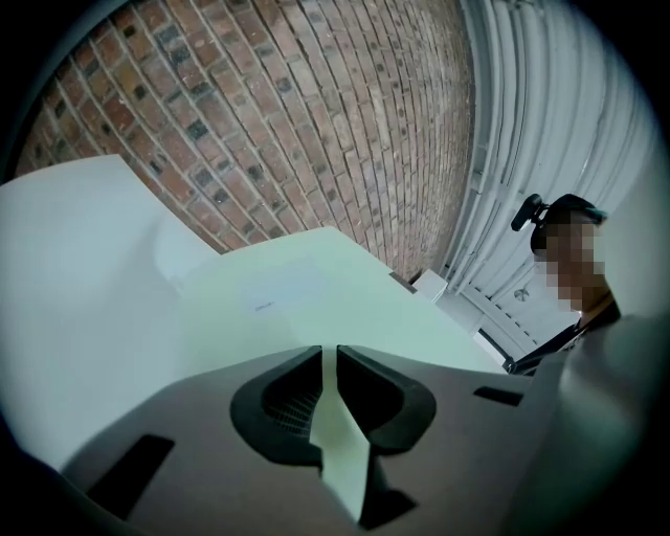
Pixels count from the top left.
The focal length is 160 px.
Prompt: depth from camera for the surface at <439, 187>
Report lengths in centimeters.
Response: 90.0

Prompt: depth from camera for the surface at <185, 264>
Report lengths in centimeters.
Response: 25.1

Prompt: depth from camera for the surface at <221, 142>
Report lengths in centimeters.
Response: 26.9

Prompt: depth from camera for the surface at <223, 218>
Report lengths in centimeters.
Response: 37.9

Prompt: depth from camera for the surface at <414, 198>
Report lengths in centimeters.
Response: 81.0

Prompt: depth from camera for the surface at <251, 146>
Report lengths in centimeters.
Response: 31.4

